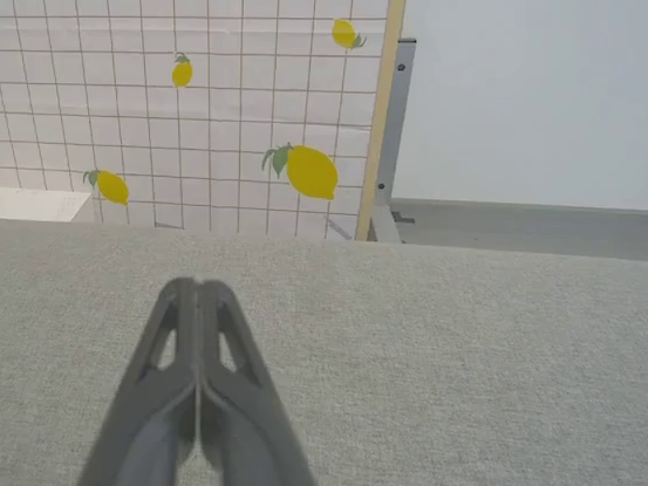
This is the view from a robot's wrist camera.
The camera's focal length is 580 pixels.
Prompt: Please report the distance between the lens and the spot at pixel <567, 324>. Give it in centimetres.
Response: 38 cm

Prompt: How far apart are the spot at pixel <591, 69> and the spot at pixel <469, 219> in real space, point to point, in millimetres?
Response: 309 mm

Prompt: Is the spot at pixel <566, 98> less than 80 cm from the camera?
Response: no

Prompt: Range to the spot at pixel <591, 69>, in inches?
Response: 41 in

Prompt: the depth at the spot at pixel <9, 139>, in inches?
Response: 35 in

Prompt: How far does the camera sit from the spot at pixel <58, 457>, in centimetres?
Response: 24 cm

